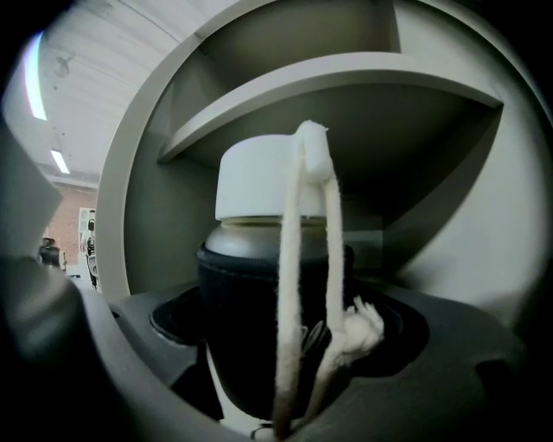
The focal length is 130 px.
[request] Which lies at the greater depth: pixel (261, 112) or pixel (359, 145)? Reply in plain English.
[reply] Out of pixel (261, 112) and pixel (359, 145), the one further from the camera is pixel (359, 145).
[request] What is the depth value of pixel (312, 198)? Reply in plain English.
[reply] Looking through the camera, pixel (312, 198) is about 74 millimetres away.
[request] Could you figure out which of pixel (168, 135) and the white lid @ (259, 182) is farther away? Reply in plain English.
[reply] Between pixel (168, 135) and the white lid @ (259, 182), the more distant from the lens is pixel (168, 135).
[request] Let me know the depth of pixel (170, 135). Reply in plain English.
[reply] Relative to the camera, pixel (170, 135) sits at a depth of 101 millimetres.
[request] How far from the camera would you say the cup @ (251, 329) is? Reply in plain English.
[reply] The z-distance from the camera to the cup @ (251, 329) is 65 millimetres.
